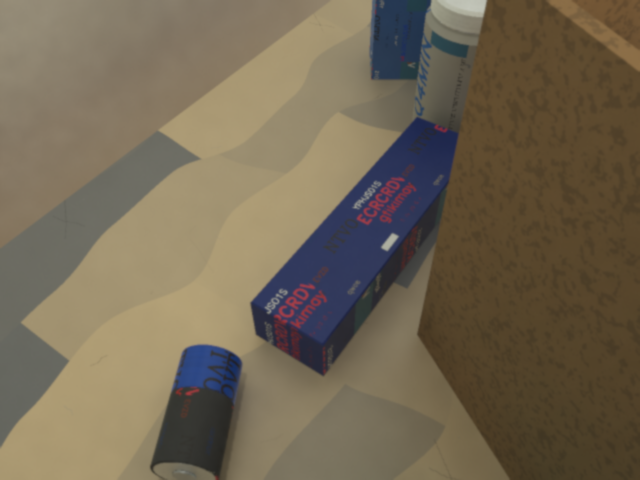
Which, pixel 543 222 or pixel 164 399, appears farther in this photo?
pixel 164 399

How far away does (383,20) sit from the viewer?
472mm

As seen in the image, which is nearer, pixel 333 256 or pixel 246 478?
pixel 246 478

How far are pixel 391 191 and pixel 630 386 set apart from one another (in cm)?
20.9

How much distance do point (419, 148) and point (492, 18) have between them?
21.0 cm

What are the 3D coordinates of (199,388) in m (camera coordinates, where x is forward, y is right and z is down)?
(0.305, -0.059, 0.073)

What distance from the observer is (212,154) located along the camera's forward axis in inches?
18.08

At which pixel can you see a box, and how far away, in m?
(357, 250), 0.356 m

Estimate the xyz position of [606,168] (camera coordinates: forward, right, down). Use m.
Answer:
(0.176, 0.081, -0.020)

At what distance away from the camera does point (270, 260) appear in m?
0.396

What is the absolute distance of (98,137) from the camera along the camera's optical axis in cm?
55.1

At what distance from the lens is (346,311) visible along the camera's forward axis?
32.9 centimetres

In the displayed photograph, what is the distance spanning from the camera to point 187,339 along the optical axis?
36.0 centimetres

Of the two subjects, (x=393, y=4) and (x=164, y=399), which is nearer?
(x=164, y=399)

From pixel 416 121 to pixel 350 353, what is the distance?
0.559ft

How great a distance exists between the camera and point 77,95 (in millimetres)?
511

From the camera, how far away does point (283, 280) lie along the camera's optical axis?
13.50 inches

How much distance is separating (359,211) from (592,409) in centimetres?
18.7
